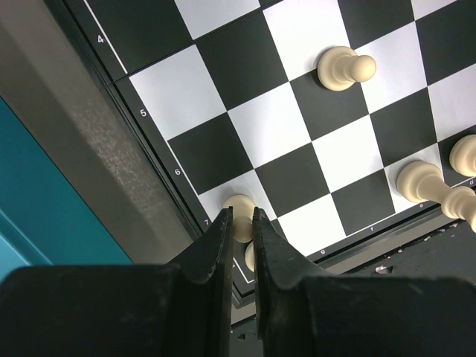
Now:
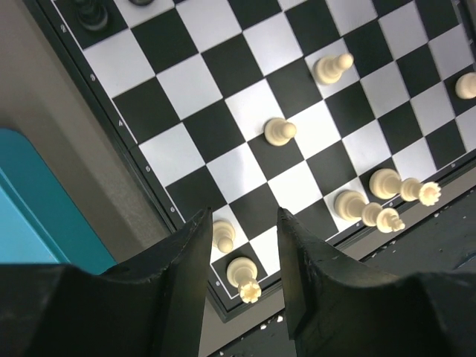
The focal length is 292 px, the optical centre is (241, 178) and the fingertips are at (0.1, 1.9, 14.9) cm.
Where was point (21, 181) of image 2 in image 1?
out of view
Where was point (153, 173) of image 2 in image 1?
[151, 120]
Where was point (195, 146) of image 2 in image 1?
[212, 82]
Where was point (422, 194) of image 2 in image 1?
out of view
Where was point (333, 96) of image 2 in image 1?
[431, 16]
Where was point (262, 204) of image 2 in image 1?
[300, 172]
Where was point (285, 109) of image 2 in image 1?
[352, 34]
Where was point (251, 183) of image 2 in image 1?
[289, 142]
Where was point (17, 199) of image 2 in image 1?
out of view
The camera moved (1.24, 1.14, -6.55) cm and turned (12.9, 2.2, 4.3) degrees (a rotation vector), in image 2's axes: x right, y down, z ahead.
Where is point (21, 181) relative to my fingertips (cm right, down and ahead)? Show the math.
In image 1: out of view, so can't triangulate
Depth by eye ≈ 18.0 cm
Right of the camera ≈ -13.8 cm
Down from the camera ≈ 0.1 cm
Offset = (right, down, depth) - fingertips = (-13.8, 0.1, 18.0) - (0.1, 1.9, 14.9) = (-13.9, -1.8, 3.1) cm
Between the fingers? no
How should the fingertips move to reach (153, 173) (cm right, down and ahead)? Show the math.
In image 1: (151, 120)
Lens distortion: small
Corrected for the turn = (151, 120) rotated by (-12.9, -2.2, -4.3) degrees = (138, 193)
Disparity in y = 193 - 173 = 20 px
Pixels from centre = 193 - 178 = 15 px
Depth = (focal length · move down - pixels from centre · move ahead) / disparity = (292 · 1.14 - 15 · (-6.55)) / 20 = (332.88 - (-98.25)) / 20 = 431.13 / 20 = 21.6 cm
Right of the camera = (x - centre x) · depth / focal length = (153 - 241) · 21.6 / 292 = -6.5 cm
Down from the camera = (y - centre y) · depth / focal length = (173 - 178) · 21.6 / 292 = -0.4 cm
Offset = (right, down, depth) - fingertips = (-6.5, -0.4, 21.6) - (0.1, 1.9, 14.9) = (-6.6, -2.3, 6.7) cm
Between the fingers? no
